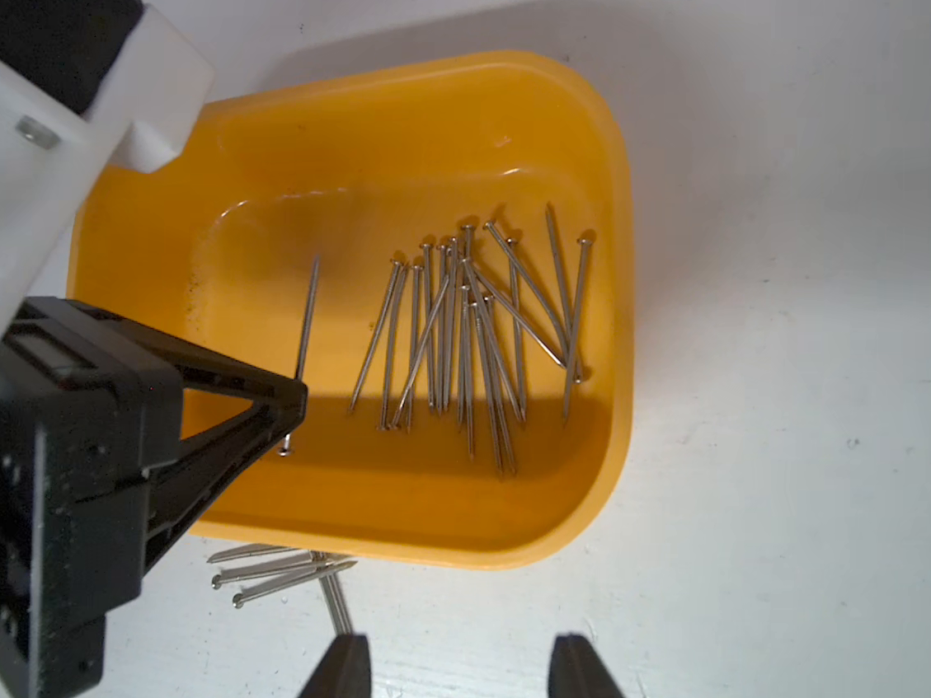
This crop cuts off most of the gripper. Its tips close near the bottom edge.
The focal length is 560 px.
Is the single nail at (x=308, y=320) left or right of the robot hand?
Easy: left.
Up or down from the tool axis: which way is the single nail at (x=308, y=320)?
Shift down.
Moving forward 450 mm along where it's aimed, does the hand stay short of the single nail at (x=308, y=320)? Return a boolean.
False
